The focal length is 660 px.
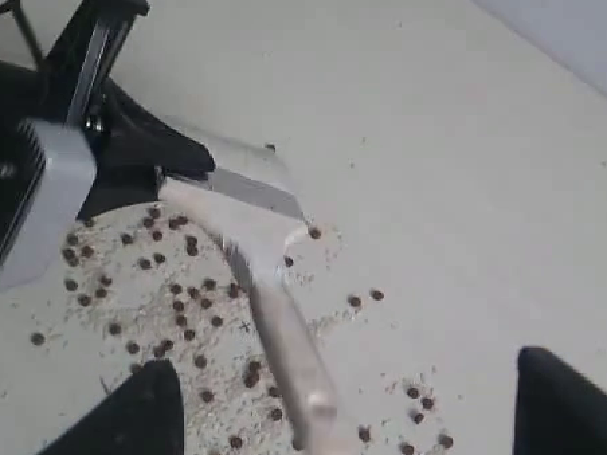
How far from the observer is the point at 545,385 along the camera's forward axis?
0.10 m

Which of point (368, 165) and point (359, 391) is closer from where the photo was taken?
point (359, 391)

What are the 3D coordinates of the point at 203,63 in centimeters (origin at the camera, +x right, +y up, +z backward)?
(-8.9, 14.7, -59.6)

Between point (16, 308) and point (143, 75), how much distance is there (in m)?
0.22

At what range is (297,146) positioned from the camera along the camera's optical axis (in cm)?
56.3

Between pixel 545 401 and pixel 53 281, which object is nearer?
pixel 545 401

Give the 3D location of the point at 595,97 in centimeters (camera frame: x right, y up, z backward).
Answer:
(26.6, 11.9, -59.3)

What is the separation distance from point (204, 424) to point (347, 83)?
0.31 metres

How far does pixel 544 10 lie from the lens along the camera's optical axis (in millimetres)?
578

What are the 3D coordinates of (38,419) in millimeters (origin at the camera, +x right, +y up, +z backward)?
(-180, -131, -466)

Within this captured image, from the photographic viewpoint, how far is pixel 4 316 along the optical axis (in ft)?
1.62

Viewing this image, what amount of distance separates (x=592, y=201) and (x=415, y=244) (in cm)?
15.8

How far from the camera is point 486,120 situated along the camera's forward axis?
0.58m

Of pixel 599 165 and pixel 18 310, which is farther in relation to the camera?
pixel 599 165

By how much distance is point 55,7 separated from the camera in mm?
617

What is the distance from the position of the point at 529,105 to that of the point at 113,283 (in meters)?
0.39

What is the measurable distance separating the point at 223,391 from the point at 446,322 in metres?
0.17

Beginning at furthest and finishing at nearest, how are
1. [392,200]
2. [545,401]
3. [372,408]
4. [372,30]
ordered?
1. [372,30]
2. [392,200]
3. [372,408]
4. [545,401]

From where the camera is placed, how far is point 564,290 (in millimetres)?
514

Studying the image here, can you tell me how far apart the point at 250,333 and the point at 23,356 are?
0.523 feet

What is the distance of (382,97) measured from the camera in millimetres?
586

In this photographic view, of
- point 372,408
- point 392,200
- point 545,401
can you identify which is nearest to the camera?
point 545,401

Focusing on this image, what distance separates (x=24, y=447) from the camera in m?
0.46
